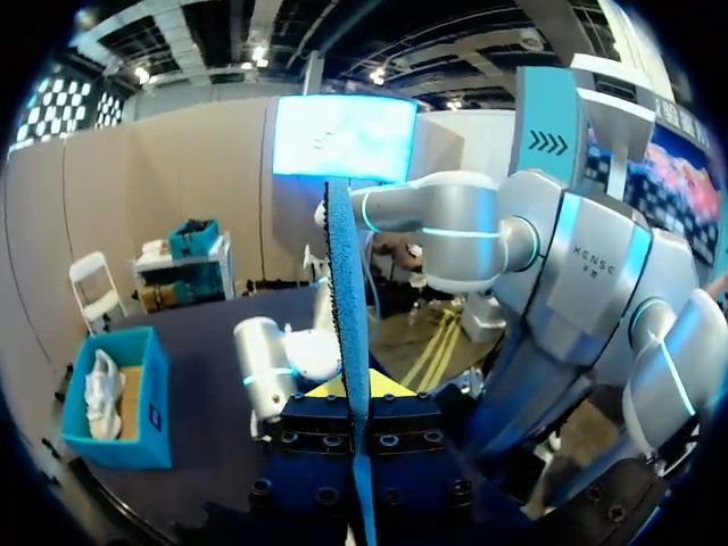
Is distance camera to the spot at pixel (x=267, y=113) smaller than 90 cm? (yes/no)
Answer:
No
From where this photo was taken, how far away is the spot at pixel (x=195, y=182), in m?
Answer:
About 1.65 m from the camera.
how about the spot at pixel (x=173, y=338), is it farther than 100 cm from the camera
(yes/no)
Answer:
No
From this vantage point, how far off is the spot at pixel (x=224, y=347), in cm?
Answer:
Estimated at 67 cm.
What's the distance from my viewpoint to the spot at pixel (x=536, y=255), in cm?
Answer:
The spot at pixel (x=536, y=255) sits about 42 cm away.
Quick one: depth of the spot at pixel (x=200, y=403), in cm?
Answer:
Close to 47 cm.
